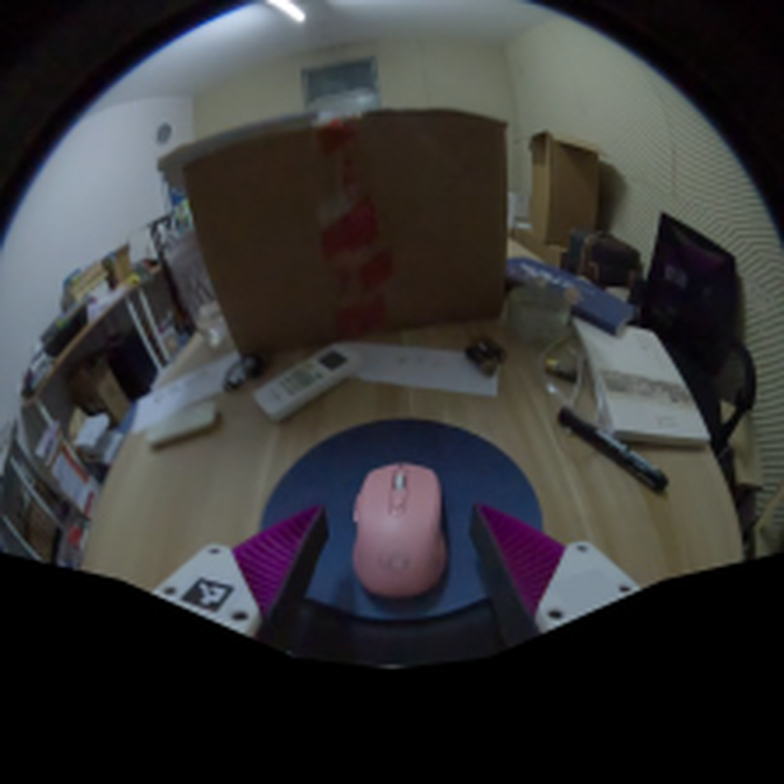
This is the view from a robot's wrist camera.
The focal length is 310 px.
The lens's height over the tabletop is 9.0 inches.
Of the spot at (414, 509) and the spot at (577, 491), the spot at (577, 491) is lower.
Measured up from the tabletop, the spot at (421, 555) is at 1.5 inches.
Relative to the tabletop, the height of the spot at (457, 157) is 9.5 inches.
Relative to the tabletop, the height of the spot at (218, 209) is 9.1 inches.
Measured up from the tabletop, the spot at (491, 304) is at 0.9 inches.
